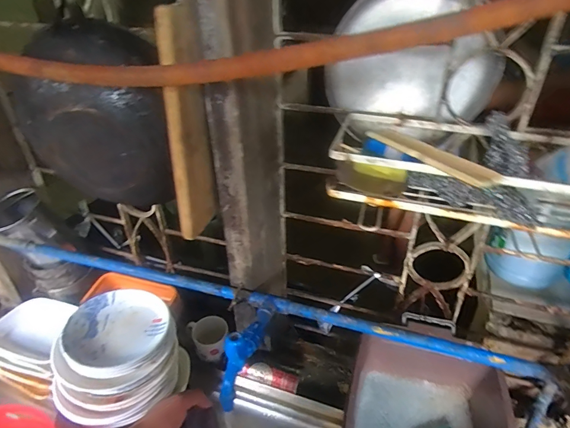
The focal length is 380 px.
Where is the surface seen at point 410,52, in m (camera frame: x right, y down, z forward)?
(0.204, -0.263, 0.610)

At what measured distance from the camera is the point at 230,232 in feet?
1.97

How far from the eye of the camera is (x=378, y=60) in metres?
0.63

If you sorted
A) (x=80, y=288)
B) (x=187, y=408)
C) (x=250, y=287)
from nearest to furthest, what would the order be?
1. (x=187, y=408)
2. (x=250, y=287)
3. (x=80, y=288)

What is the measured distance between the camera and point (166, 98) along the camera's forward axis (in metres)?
0.44

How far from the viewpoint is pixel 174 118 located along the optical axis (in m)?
0.45

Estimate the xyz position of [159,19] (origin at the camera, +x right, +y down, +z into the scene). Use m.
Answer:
(-0.132, -0.205, 0.397)

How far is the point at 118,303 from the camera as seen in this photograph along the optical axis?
726mm

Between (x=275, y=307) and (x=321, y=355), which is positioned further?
(x=321, y=355)

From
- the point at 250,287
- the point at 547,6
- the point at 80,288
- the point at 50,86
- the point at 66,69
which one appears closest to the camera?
the point at 547,6

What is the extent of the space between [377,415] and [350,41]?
2.199ft

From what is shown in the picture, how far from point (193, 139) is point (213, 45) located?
115 millimetres

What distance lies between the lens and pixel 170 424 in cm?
52.1

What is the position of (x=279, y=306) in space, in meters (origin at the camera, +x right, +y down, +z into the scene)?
(-0.009, 0.156, 0.631)

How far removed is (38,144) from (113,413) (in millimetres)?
450

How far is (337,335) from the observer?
0.91 m

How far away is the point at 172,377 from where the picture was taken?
2.345 ft

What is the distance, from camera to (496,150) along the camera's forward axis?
50.4 centimetres

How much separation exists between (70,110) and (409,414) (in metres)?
0.76

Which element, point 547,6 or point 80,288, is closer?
point 547,6

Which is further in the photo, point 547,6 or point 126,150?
point 126,150

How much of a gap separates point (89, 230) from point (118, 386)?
0.50m

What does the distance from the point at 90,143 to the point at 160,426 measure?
40.1 cm
